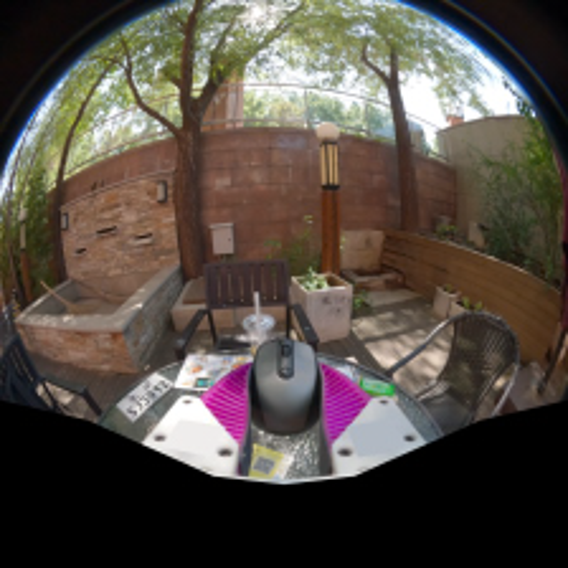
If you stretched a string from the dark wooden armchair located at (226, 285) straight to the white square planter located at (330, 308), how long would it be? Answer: 94.8 cm
